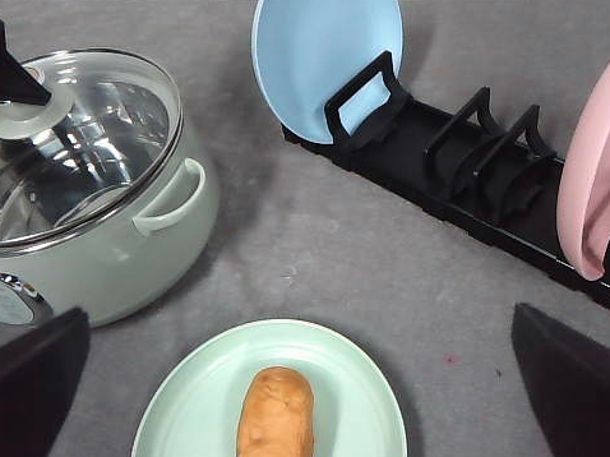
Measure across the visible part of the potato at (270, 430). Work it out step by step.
Actual size: about 5.1 cm
Opposite edges: (238, 430), (312, 430)
Size in the image = 312 - 238 = 74 px
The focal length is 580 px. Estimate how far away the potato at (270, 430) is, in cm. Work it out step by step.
Depth = focal length * actual size / size in the image = 580 * 5.1 / 74 = 40.0 cm
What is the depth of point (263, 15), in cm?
53.5
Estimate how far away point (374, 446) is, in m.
0.42
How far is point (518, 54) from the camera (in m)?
0.69
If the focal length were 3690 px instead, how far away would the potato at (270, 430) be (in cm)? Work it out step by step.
Depth = focal length * actual size / size in the image = 3690 * 5.1 / 74 = 254.3 cm
